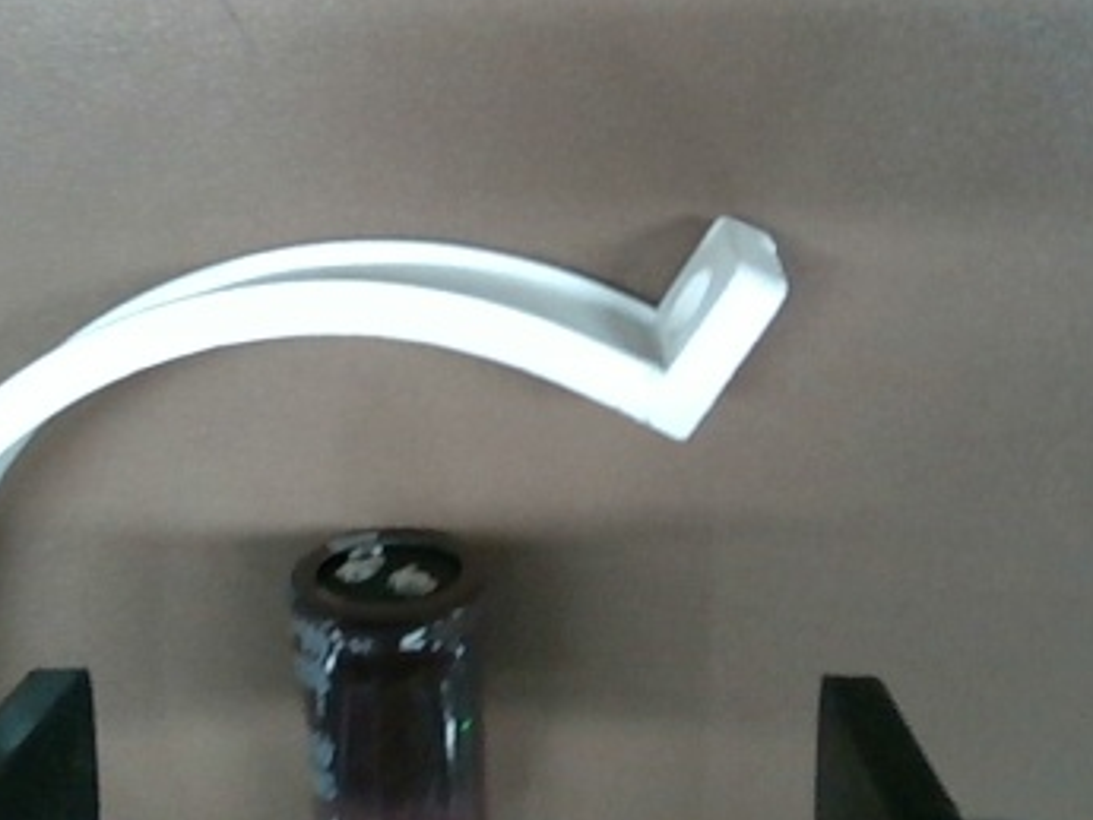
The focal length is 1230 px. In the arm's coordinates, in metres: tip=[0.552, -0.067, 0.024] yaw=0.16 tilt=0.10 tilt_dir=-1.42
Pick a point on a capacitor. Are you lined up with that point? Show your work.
Capacitor: at (391, 758)
Where the gripper would land: (458, 713)
Gap right in the image ≈ -0.010 m
Gap up in the image ≈ -0.005 m
Image right, in the arm's axes = (cos(yaw), sin(yaw)) = (cos(0.16), sin(0.16)) = (0.987, 0.159)
Image up, in the arm's axes = (-sin(yaw), cos(yaw)) = (-0.159, 0.987)
Move = gap right · image right + gap up · image up = -0.010 · (0.987, 0.159) + (-0.005) · (-0.159, 0.987) = (-0.009, -0.007) m
Goal = tip + move = (0.552, -0.067) + (-0.009, -0.007) = (0.543, -0.074) m
Length of the move = √((-0.009)² + (-0.007)²) = 0.011 m
Lined up (within 0.02 m)? 0.011 < 0.02, so yes
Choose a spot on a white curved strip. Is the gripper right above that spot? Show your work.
White curved strip: at (270, 334)
Where the gripper would land: (458, 713)
Gap right in the image ≈ -0.022 m
Gap up in the image ≈ 0.055 m
Image right, in the arm's axes = (cos(yaw), sin(yaw)) = (cos(0.16), sin(0.16)) = (0.987, 0.159)
Image up, in the arm's axes = (-sin(yaw), cos(yaw)) = (-0.159, 0.987)
Move = gap right · image right + gap up · image up = -0.022 · (0.987, 0.159) + 0.055 · (-0.159, 0.987) = (-0.030, 0.051) m
Goal = tip + move = (0.552, -0.067) + (-0.030, 0.051) = (0.522, -0.016) m
Length of the move = √((-0.030)² + 0.051²) = 0.059 m
Lined up (within 0.02 m)? 0.059 ≥ 0.02, so no
